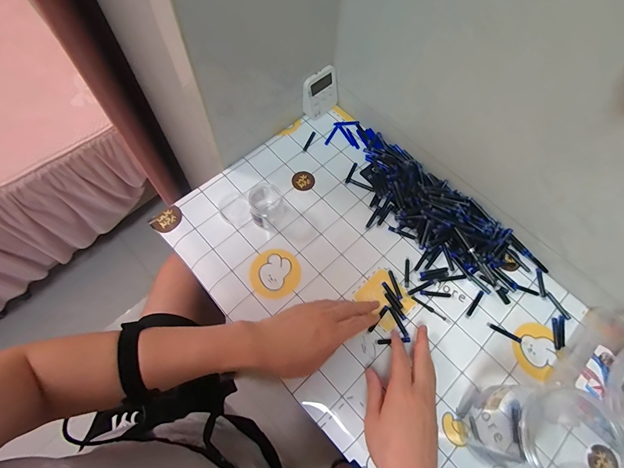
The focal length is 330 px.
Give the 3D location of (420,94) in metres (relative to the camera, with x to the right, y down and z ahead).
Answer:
(0.182, -0.234, 0.556)

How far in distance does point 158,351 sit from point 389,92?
21.11 inches

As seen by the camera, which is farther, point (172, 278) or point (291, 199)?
point (172, 278)

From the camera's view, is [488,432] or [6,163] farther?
[6,163]

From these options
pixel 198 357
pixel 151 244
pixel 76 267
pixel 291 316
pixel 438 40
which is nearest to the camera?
pixel 198 357

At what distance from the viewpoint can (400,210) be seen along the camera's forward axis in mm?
564

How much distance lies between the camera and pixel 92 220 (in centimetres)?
101.5

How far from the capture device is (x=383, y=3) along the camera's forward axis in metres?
0.498

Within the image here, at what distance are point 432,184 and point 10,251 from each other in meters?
1.088

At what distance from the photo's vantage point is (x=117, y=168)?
0.959 meters

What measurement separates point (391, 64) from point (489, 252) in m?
0.351

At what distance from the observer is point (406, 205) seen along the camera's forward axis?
56.4 centimetres

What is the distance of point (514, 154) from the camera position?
0.486 m

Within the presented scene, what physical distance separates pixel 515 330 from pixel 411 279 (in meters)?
0.170

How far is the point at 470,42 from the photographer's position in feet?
1.491

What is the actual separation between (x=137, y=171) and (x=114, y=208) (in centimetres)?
14.5

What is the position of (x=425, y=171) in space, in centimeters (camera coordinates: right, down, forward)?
(20.5, -11.4, 59.9)

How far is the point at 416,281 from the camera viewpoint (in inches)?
20.52

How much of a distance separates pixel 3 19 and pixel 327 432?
1.361 metres

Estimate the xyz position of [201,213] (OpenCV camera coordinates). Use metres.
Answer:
(-0.180, -0.033, 0.539)

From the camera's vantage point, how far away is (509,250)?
550mm

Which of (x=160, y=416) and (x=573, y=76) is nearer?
(x=573, y=76)

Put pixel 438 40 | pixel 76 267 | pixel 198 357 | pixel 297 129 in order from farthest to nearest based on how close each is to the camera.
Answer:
pixel 76 267, pixel 297 129, pixel 438 40, pixel 198 357
